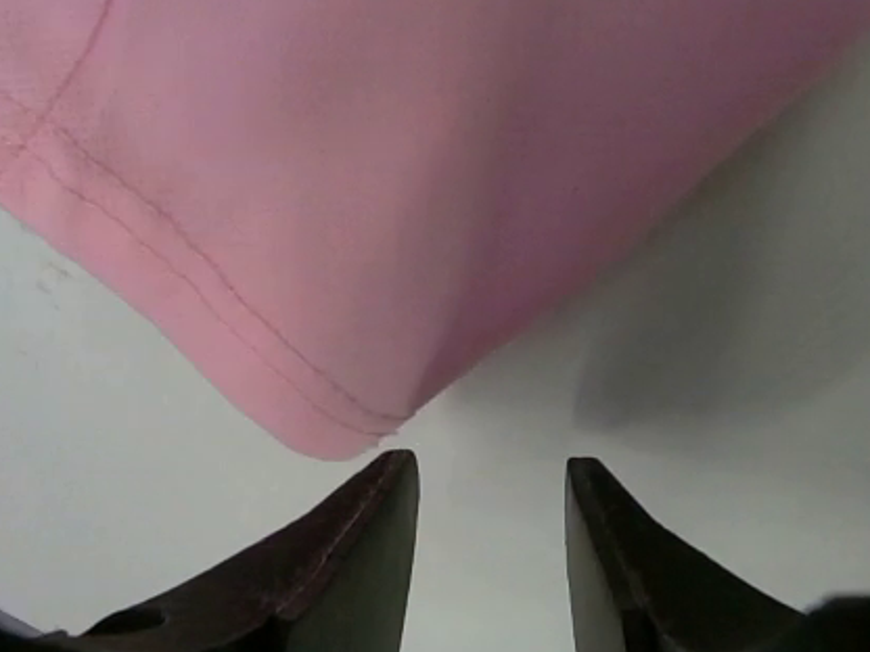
The pink fabric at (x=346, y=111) — depth? Measure in inches. Roughly is fine. Don't use digits.
Five inches.

For alignment with the pink fabric, is a left correction of the hand required?
Yes.

